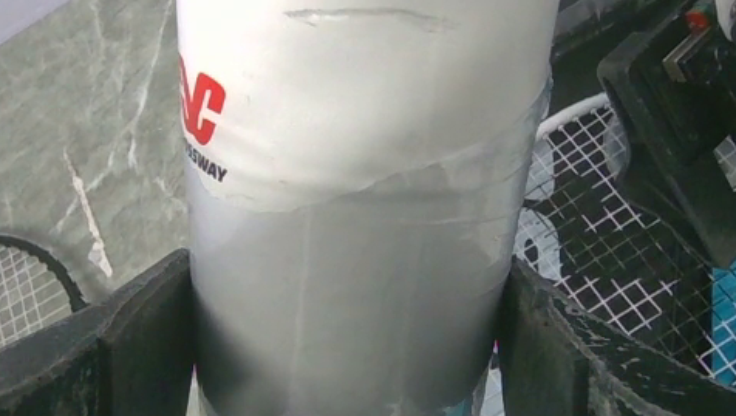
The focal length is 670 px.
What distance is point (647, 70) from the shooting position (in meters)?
0.221

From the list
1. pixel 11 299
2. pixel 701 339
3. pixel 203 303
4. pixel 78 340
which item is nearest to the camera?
pixel 78 340

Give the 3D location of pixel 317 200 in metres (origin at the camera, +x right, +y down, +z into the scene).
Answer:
(-0.007, -0.001, 0.100)

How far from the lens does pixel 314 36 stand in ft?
0.298

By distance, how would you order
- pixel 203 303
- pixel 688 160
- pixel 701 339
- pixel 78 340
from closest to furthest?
1. pixel 78 340
2. pixel 203 303
3. pixel 688 160
4. pixel 701 339

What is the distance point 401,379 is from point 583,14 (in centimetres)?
29.0

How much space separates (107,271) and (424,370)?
356 mm

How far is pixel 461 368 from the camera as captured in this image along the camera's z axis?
0.121 meters

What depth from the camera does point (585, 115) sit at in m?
0.357

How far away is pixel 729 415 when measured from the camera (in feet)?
0.210

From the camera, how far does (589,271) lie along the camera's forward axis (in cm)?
32.5

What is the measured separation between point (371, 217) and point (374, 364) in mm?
27

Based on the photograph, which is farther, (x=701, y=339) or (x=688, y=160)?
(x=701, y=339)

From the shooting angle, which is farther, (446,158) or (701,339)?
(701,339)

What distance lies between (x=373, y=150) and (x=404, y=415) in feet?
0.163

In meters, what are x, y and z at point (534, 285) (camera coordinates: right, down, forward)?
(0.030, 0.014, 0.120)

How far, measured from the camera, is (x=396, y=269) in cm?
10.5

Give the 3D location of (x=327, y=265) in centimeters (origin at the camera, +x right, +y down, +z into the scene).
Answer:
(-0.6, 0.9, 10.4)

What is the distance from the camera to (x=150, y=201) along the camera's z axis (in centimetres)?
43.4

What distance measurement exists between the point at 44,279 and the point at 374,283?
1.276 feet

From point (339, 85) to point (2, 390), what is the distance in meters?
0.055

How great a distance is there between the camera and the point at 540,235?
1.125ft

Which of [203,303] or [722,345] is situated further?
[722,345]
